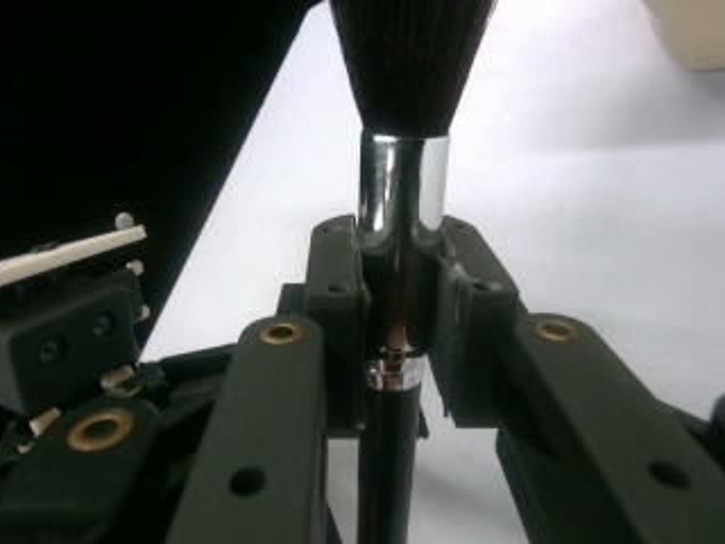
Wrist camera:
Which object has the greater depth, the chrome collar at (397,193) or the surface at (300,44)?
I think the surface at (300,44).
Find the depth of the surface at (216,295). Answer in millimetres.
It's roughly 405 millimetres from the lens.
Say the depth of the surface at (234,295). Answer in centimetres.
38.4 centimetres from the camera.
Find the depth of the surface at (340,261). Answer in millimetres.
I'd estimate 87 millimetres.
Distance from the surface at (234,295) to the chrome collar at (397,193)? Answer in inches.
My estimate is 12.4 inches.
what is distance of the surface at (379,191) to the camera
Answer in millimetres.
The depth is 89 millimetres.
